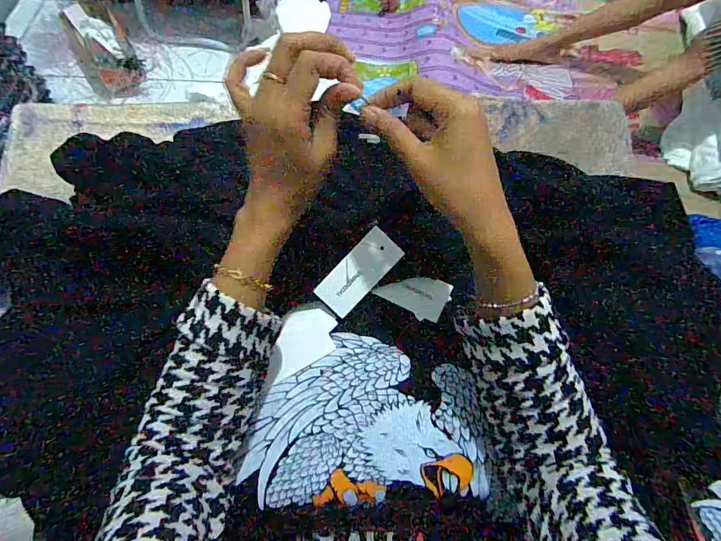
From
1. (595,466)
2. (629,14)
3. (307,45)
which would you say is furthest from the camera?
(629,14)

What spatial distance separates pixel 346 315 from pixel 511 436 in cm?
17.9

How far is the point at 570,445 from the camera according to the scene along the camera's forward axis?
29.5 centimetres

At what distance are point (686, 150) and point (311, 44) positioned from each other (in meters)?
0.98

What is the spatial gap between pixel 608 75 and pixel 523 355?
105.0 centimetres

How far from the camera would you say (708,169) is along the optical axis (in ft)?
2.74

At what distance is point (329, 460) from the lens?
36.9 centimetres

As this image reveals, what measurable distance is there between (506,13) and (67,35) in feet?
3.79

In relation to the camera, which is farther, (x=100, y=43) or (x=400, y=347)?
(x=100, y=43)

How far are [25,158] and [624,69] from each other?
125.3cm

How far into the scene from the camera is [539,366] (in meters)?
0.29

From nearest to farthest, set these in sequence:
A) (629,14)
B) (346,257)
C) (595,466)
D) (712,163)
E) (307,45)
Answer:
1. (307,45)
2. (595,466)
3. (346,257)
4. (712,163)
5. (629,14)

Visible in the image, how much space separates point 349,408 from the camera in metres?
0.38

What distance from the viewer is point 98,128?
1.545 ft

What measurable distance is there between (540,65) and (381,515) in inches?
43.86

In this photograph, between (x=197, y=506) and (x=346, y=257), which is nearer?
(x=197, y=506)

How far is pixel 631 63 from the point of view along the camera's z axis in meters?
1.01

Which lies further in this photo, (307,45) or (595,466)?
(595,466)

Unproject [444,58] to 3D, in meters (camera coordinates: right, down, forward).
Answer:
(0.212, -0.538, 1.009)

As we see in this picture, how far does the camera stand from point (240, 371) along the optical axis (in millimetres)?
315

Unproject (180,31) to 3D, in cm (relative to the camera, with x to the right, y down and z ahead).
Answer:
(-50.0, -66.3, 110.4)

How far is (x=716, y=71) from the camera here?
2.718 ft

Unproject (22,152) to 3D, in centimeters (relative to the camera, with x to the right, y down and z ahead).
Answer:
(-38.9, -13.5, 45.9)
